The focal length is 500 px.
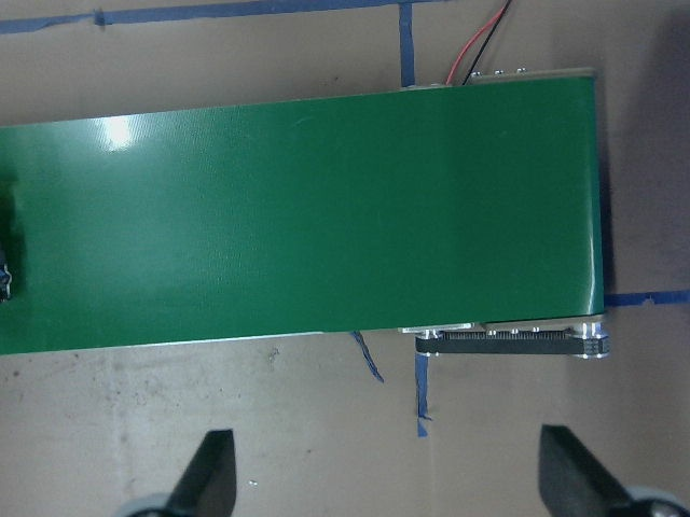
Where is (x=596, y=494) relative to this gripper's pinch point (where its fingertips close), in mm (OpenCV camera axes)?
(44, -5, -49)

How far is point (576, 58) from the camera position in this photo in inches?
14.99

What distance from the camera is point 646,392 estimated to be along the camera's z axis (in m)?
0.398

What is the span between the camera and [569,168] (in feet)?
1.047

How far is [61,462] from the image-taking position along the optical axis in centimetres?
41.6

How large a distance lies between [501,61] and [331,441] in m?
0.327

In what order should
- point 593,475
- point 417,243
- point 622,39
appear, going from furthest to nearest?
point 622,39, point 417,243, point 593,475

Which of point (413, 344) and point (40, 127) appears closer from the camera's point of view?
point (40, 127)

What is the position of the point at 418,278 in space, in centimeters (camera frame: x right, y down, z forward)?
(4.6, 1.3, 32.5)

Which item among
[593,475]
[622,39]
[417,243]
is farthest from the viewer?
[622,39]

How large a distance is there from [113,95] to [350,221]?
22.3cm

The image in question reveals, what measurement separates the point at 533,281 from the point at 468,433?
0.152m

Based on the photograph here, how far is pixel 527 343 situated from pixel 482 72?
20.6 cm

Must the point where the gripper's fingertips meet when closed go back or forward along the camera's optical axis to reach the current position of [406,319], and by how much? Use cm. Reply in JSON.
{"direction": "forward", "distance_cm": 16.5}

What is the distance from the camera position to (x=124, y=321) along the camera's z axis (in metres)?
0.332

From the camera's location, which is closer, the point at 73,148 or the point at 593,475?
the point at 593,475

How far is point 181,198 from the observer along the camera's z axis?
0.327m

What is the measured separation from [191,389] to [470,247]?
25.1cm

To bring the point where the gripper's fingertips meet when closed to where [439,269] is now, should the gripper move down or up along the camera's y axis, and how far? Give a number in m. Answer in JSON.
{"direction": "up", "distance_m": 0.050}

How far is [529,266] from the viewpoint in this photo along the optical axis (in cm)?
32.3

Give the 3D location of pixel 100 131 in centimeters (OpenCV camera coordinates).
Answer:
(-16.0, -8.2, 32.5)

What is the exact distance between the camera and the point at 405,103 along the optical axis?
0.317m

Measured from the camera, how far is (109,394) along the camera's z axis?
41.1cm

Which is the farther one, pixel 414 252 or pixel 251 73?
pixel 251 73

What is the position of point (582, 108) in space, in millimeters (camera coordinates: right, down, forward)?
(148, -95, 316)

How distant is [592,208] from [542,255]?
4.4 cm

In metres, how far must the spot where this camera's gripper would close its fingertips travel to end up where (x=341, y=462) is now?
0.272
